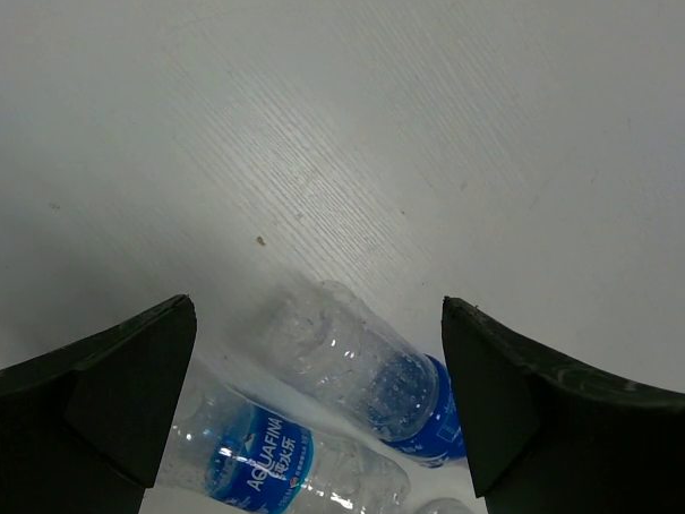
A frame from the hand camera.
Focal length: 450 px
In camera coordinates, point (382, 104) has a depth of 30.2 centimeters.
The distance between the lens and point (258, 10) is 27.1 centimeters.
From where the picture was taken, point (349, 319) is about 30.9 centimeters away.
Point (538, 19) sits 33.0 centimeters from the camera.
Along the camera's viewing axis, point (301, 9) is 27.9 centimeters out.
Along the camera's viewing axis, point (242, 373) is 29.3 centimeters out.
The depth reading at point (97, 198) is 25.6 centimeters.
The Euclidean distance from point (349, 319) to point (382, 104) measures 14.9 centimeters.
